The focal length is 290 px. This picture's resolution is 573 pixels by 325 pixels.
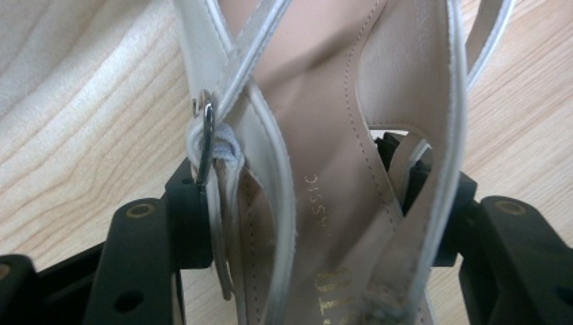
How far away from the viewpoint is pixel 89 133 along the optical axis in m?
0.112

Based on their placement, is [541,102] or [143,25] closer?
[143,25]

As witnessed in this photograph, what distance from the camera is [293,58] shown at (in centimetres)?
9.9

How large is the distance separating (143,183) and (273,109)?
63mm

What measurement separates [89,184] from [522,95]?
0.634 feet

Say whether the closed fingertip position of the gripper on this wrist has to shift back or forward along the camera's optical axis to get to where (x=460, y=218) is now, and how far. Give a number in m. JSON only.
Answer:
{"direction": "back", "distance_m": 0.027}

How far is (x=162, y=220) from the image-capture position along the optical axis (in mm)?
70

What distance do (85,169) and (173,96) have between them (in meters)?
0.045

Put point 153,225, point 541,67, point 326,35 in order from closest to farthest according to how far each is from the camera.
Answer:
1. point 153,225
2. point 326,35
3. point 541,67

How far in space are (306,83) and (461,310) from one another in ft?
0.505

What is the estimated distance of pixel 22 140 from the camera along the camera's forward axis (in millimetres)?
109

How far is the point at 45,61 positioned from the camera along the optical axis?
4.10 inches

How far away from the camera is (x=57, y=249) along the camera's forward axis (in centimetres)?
12.0

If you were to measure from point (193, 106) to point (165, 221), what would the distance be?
0.058 metres

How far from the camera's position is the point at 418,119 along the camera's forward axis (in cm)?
8.3

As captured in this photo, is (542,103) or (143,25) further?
(542,103)

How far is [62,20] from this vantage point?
0.102m

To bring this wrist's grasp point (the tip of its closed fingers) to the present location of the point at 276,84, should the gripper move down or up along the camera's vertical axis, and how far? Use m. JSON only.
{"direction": "up", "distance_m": 0.022}

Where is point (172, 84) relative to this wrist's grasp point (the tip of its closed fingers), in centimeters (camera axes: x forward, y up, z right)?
(0.4, 2.5, -4.9)

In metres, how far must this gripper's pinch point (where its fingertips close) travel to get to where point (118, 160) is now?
0.072

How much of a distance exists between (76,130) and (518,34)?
7.39 inches

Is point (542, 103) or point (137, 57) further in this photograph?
point (542, 103)

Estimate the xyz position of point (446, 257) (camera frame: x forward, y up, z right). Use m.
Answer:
(0.083, -0.027, 0.045)

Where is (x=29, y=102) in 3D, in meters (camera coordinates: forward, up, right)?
(0.106, 0.022, -0.094)

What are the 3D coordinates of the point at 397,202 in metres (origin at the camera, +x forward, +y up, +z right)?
(0.090, -0.012, 0.034)

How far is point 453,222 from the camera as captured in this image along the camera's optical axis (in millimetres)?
81

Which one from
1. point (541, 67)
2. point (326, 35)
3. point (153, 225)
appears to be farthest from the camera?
point (541, 67)
